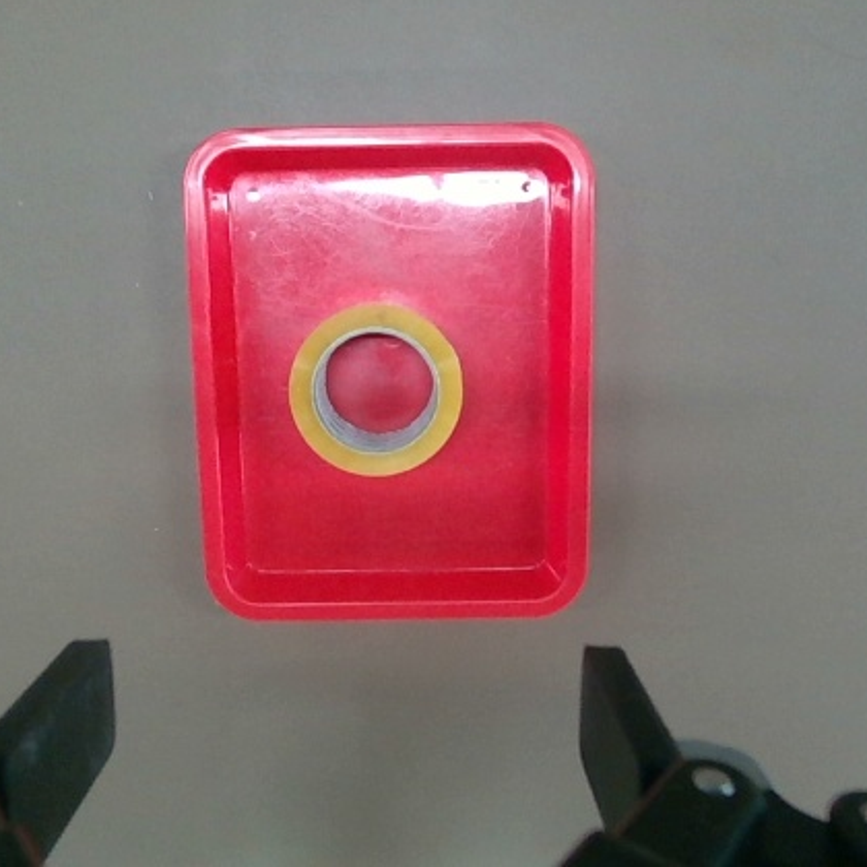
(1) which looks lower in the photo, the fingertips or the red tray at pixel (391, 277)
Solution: The fingertips.
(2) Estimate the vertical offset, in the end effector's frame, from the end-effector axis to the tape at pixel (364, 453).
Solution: 32 millimetres down.
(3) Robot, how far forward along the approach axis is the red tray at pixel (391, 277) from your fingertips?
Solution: Roughly 399 millimetres.
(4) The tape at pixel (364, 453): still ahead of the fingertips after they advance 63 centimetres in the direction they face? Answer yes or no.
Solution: No.
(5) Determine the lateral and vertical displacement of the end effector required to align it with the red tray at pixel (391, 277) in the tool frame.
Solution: 3 millimetres to the right, 81 millimetres up.
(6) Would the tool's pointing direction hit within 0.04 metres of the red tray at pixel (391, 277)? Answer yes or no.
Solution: No.
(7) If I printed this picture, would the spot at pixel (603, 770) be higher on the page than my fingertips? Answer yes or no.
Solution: No.
